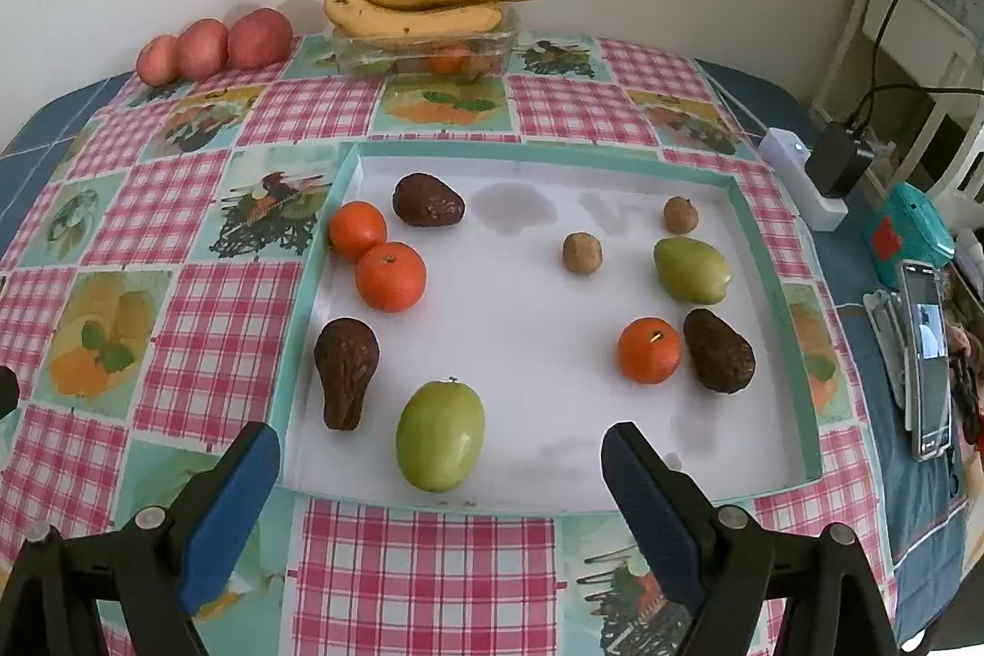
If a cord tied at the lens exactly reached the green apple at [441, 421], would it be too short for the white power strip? yes
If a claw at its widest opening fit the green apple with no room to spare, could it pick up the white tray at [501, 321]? no
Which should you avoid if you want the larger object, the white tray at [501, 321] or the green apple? the green apple
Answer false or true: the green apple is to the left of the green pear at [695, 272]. true
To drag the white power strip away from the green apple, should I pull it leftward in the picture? no
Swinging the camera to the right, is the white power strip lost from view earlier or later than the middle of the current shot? later
